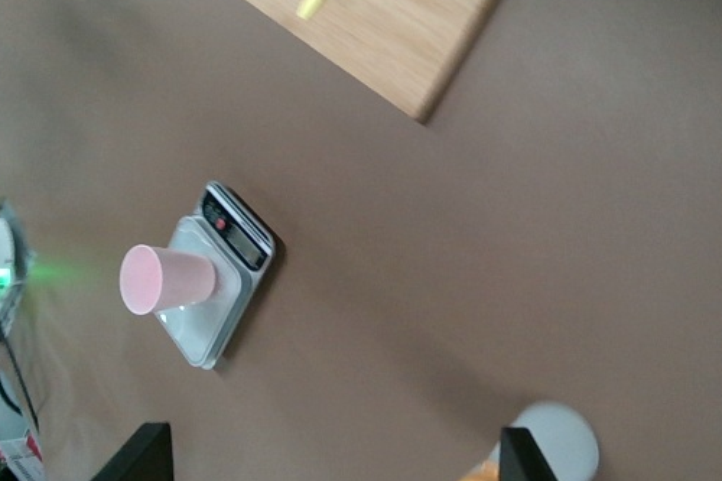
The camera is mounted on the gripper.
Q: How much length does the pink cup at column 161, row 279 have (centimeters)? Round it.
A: 10 cm
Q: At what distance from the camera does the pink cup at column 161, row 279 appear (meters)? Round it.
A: 0.59 m
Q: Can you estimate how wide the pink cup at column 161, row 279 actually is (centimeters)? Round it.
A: 6 cm
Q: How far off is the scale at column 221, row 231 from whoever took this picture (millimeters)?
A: 682 mm
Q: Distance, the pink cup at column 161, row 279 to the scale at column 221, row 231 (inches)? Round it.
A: 4 in
